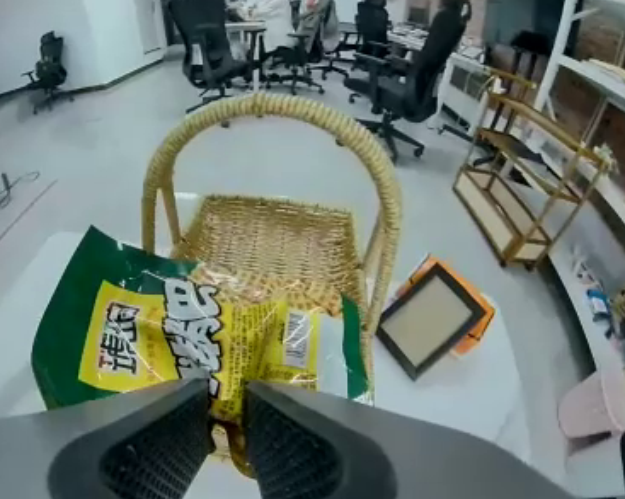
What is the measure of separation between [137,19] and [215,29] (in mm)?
3780

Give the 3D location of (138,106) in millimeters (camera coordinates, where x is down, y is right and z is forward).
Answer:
(-1591, -1752, 2128)

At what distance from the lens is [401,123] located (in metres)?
2.438

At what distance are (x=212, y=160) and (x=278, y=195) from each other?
0.539m

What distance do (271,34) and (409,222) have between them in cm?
225.5

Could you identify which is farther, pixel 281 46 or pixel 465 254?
pixel 281 46

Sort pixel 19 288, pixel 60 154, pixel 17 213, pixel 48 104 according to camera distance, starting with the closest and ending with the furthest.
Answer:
pixel 19 288 → pixel 17 213 → pixel 60 154 → pixel 48 104

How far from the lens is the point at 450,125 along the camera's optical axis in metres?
2.736

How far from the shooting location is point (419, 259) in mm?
1210

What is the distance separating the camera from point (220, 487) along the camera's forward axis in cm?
22.9

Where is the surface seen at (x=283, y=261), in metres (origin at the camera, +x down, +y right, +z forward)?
(0.011, -0.026, 0.236)

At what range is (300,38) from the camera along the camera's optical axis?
7.470ft

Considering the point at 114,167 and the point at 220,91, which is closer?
the point at 114,167

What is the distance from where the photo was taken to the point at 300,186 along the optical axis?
4.680 ft

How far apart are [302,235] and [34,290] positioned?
0.511 meters

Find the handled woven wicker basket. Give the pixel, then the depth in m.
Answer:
(268, 239), 0.244 m

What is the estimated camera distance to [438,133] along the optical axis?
2.441 metres

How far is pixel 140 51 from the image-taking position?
10.812 ft

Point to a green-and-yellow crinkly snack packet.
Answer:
[176,331]
